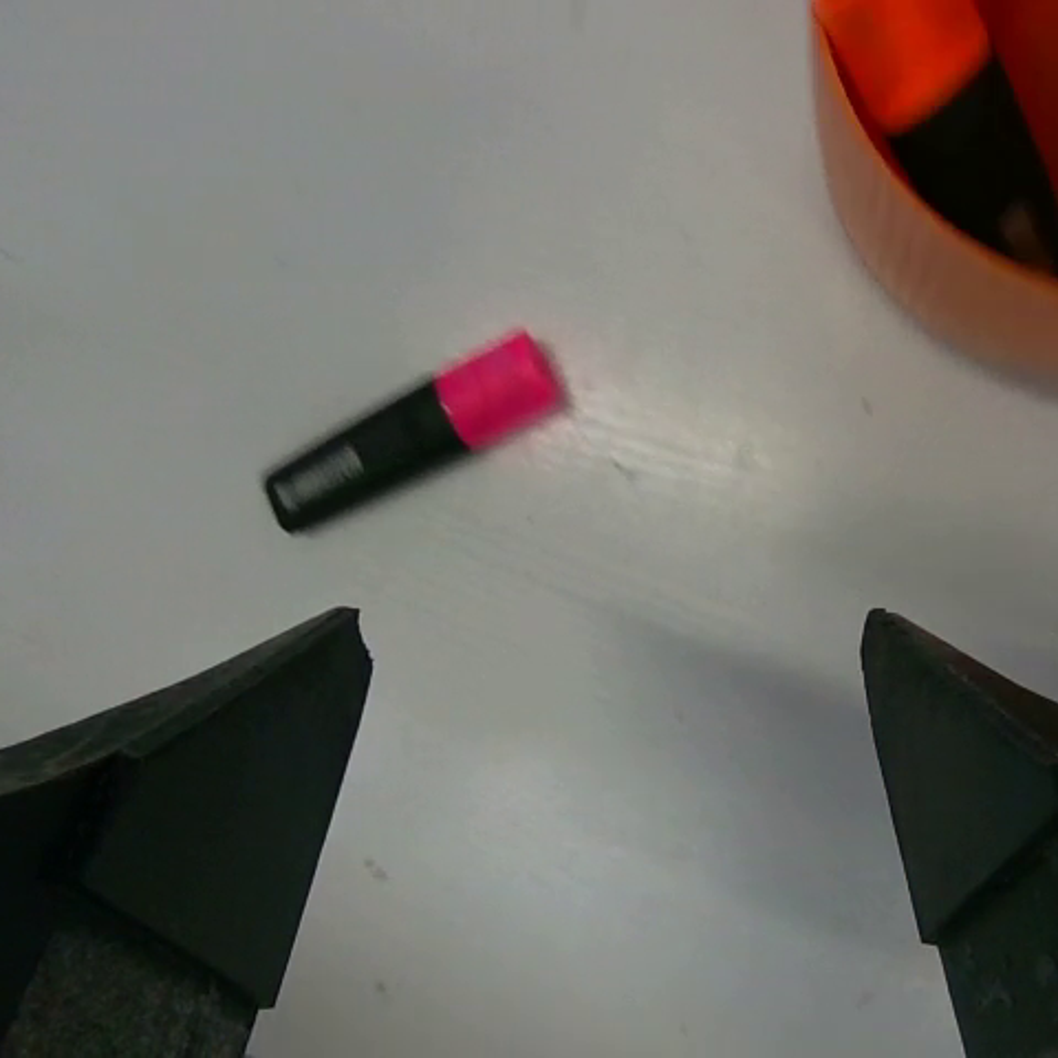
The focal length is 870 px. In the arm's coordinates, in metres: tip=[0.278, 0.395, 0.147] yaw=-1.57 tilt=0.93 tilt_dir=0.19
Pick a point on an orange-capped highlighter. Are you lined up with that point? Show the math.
Orange-capped highlighter: pixel (918, 60)
Spot straight below the gripper: (725, 600)
Error right in the picture ≈ 0.053 m
Error up in the picture ≈ 0.113 m
Picture right, in the arm's axes = (cos(yaw), sin(yaw)) = (cos(-1.57), sin(-1.57)) = (0.001, -1.000)
Picture up, in the arm's axes = (-sin(yaw), cos(yaw)) = (1.000, 0.001)
Move = error right × picture right + error up × picture up = 0.053 × (0.001, -1.000) + 0.113 × (1.000, 0.001) = (0.113, -0.053) m
Goal = tip + move = (0.278, 0.395) + (0.113, -0.053) = (0.391, 0.342) m
Distance to move = √(0.113² + (-0.053)²) = 0.125 m
Lined up (within 0.02 m)? 0.125 ≥ 0.02, so no
